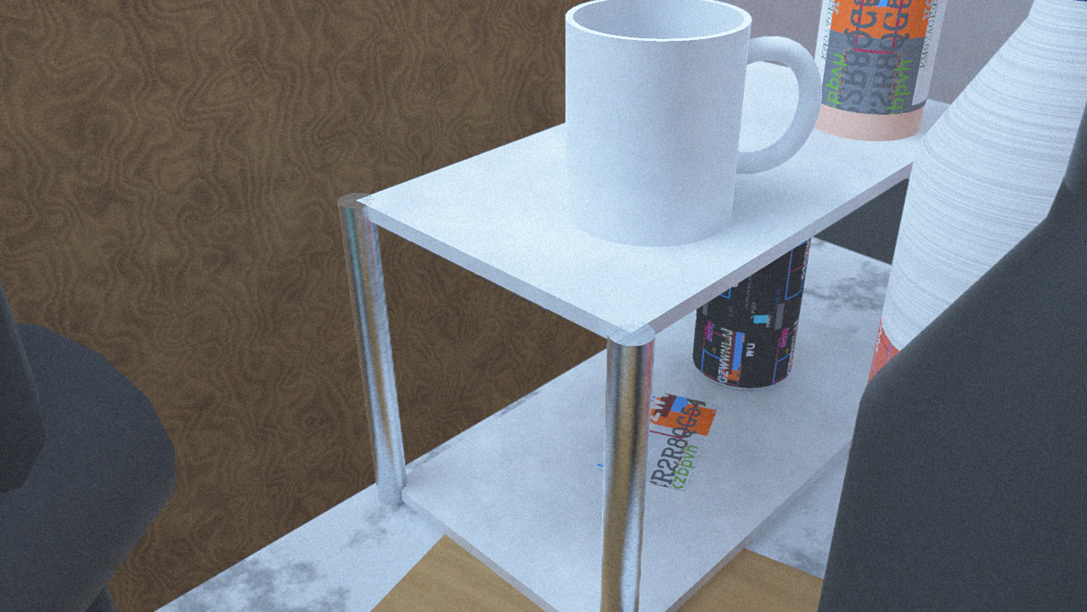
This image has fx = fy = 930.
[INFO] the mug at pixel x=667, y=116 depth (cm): 37
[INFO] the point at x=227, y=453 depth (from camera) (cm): 71
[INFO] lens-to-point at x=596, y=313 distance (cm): 35
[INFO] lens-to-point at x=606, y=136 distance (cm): 38
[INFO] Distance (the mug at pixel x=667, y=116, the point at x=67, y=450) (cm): 24
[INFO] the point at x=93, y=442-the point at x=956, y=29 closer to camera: point at x=93, y=442
